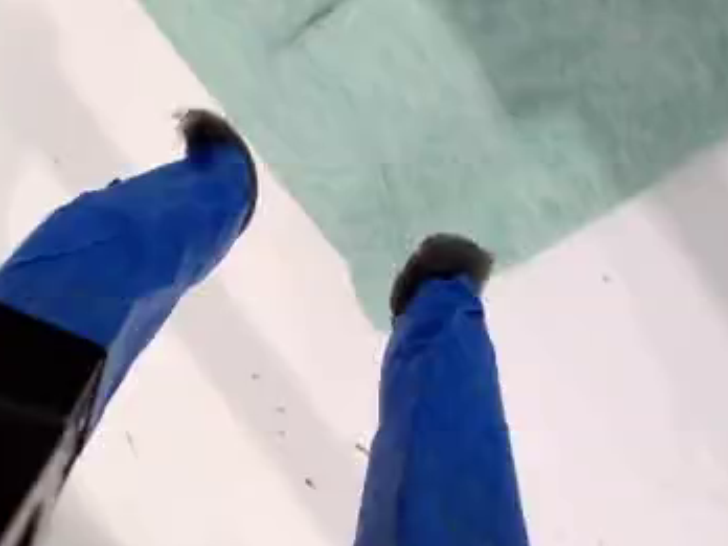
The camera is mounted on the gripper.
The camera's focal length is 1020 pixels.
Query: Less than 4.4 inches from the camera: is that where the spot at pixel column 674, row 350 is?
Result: No.
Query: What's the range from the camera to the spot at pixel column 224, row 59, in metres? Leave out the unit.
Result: 0.314
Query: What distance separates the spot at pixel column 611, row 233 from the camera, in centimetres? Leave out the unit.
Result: 26.2
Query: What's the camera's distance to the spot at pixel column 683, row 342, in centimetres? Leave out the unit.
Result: 26.2
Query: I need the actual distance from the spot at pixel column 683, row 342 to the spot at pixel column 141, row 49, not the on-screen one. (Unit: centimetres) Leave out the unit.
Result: 18.9
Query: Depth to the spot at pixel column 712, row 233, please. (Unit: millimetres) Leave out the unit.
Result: 247
